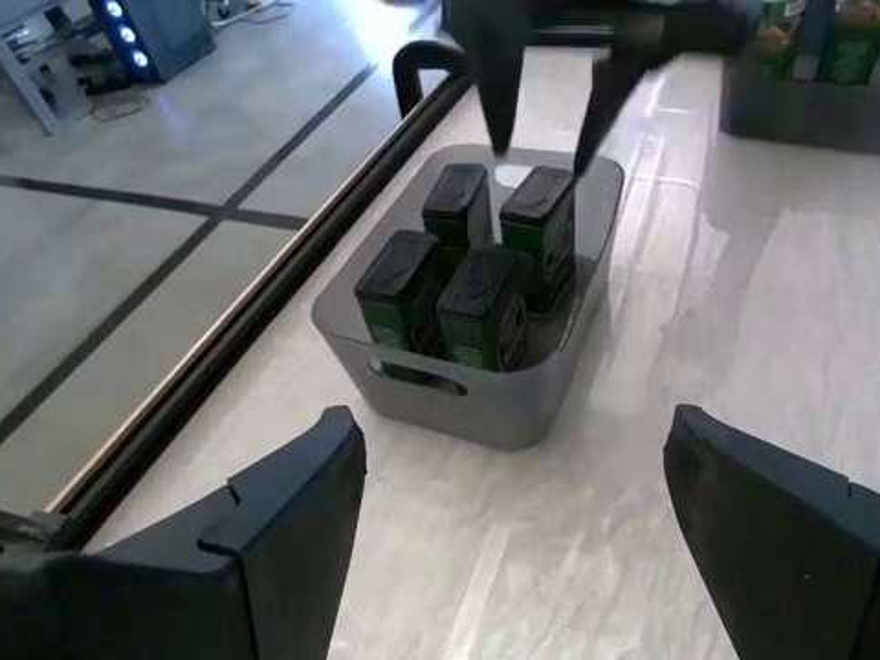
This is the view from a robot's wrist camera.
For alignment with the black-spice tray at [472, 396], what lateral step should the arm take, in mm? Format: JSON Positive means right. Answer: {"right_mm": -3}
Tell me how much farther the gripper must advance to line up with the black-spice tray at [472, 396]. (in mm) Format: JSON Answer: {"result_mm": 188}
